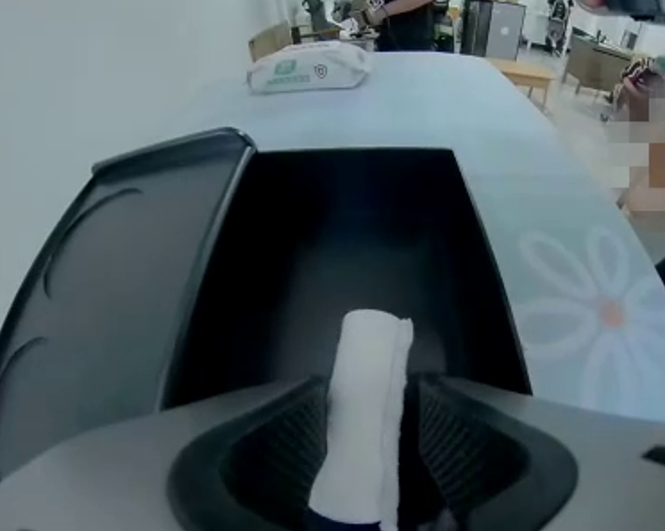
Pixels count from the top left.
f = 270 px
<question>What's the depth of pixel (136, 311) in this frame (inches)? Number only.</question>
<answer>4.1</answer>
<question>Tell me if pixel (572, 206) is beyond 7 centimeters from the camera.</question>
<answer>yes</answer>
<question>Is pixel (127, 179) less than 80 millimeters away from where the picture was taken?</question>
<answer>no</answer>
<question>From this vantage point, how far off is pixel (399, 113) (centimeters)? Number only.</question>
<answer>29.0</answer>
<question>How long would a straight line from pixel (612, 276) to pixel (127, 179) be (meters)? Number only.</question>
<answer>0.356</answer>
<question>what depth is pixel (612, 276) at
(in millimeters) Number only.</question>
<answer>135</answer>
